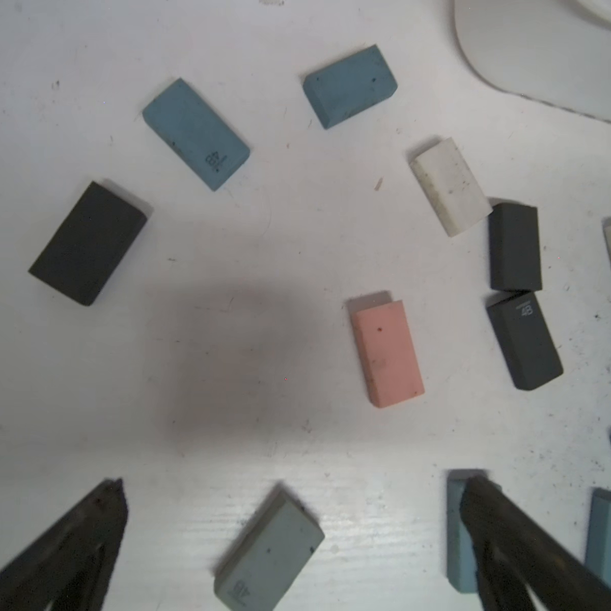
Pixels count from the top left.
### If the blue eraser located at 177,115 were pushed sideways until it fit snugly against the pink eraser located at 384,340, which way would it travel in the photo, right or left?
right

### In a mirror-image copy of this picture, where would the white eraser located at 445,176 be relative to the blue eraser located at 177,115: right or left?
left

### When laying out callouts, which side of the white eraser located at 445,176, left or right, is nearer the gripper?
left

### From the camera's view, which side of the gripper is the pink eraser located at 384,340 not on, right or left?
left

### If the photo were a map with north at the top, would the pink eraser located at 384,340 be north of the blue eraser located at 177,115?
no

